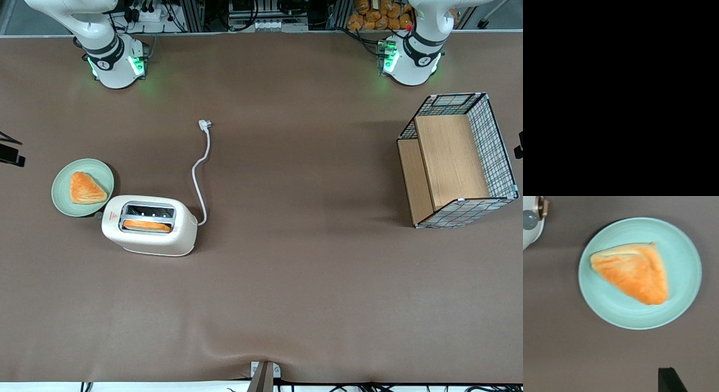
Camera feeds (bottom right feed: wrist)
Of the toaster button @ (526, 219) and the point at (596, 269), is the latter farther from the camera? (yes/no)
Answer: yes
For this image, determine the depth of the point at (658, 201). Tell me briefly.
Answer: 48.7 cm.
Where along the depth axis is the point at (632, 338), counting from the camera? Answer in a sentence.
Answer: That's 59.0 cm.
